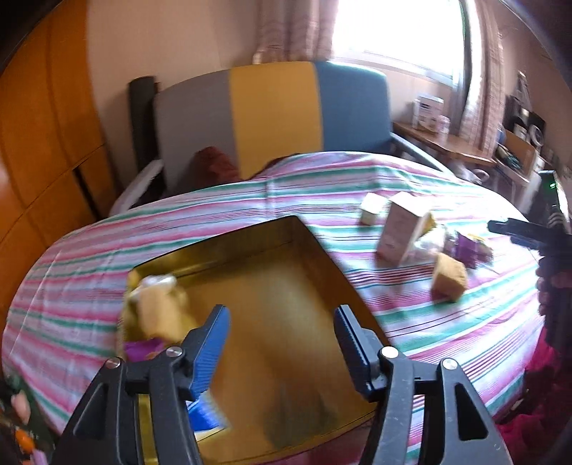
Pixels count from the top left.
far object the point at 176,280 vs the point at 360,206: The point at 360,206.
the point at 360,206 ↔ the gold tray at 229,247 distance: 278 mm.
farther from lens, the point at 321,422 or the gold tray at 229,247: The gold tray at 229,247.
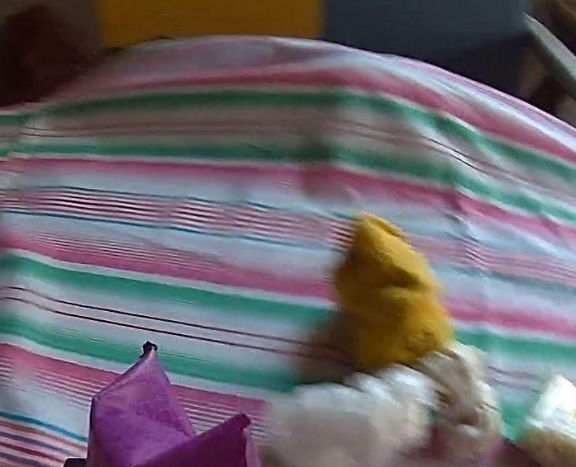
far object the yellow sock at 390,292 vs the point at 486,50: The point at 486,50.
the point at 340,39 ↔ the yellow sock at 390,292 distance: 700 mm.
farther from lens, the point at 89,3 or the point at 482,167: The point at 89,3.
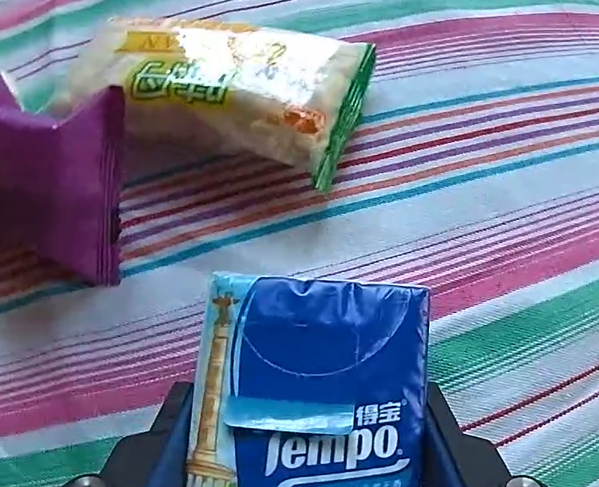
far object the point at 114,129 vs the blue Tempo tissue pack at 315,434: The point at 114,129.
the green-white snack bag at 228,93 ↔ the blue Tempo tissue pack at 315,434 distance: 94 mm.
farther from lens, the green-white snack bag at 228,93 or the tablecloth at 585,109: The tablecloth.
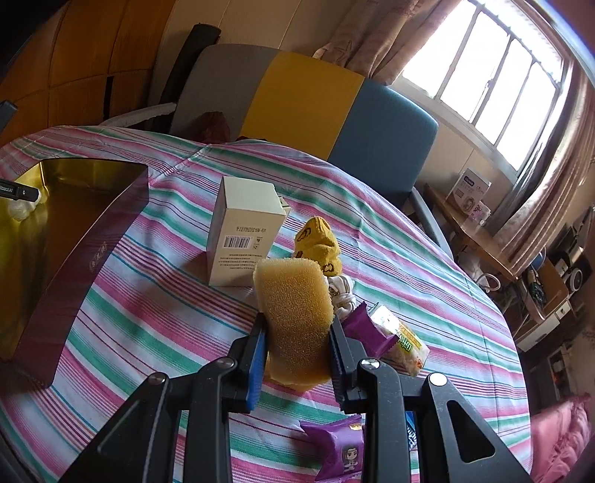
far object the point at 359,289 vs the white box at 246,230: The point at 359,289.
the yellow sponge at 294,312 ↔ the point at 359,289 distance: 209 mm.
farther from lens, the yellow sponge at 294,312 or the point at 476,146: The point at 476,146.
